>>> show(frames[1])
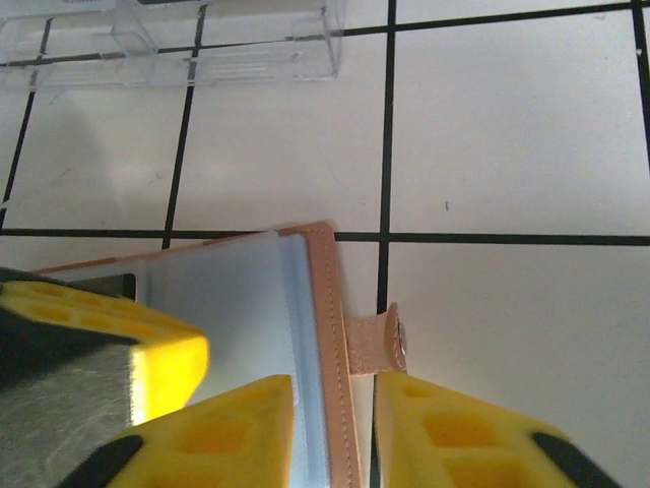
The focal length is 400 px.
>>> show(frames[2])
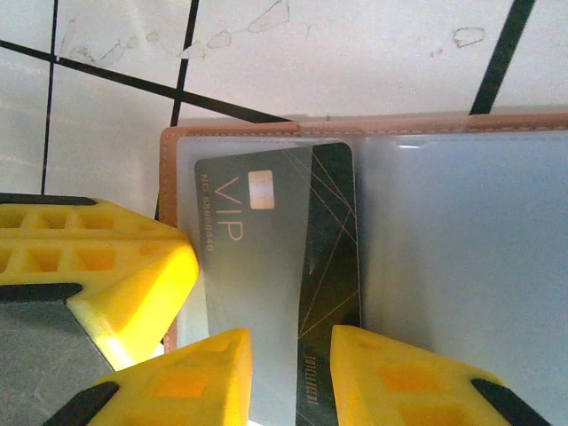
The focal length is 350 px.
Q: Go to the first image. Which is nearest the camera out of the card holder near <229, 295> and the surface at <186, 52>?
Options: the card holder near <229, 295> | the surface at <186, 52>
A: the card holder near <229, 295>
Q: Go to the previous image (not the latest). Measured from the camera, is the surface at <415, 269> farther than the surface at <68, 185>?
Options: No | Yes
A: No
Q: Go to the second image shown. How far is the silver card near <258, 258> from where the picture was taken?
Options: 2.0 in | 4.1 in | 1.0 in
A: 4.1 in
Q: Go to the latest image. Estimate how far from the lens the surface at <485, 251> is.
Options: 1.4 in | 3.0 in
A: 3.0 in
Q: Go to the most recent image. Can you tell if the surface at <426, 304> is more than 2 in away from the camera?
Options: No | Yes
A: Yes
